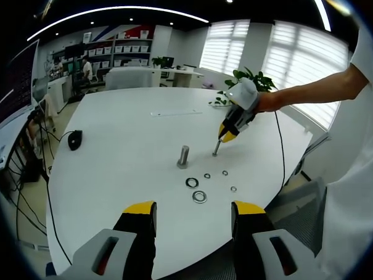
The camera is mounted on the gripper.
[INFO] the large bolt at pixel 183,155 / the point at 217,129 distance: 0.322 m
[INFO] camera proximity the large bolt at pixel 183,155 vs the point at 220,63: the large bolt at pixel 183,155
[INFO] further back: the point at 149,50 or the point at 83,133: the point at 149,50
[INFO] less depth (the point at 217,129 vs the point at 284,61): the point at 217,129
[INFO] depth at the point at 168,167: 0.359 m
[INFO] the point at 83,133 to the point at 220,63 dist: 4.063 m
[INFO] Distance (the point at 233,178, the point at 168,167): 0.199 m
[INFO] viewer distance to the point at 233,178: 0.364 m
